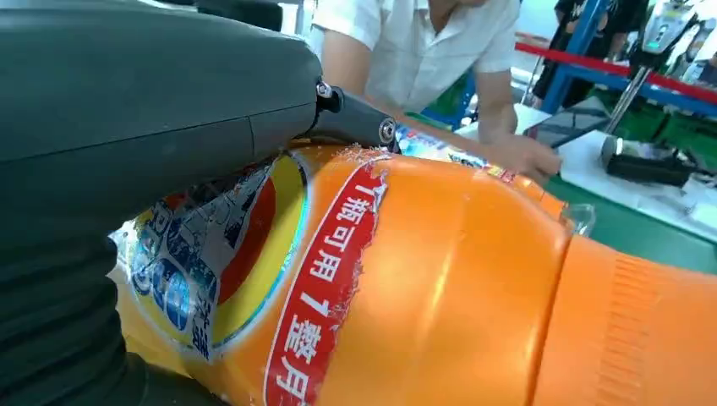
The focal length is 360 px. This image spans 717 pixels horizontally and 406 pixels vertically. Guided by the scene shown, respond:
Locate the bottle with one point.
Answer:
(440,288)

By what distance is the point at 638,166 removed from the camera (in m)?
0.622
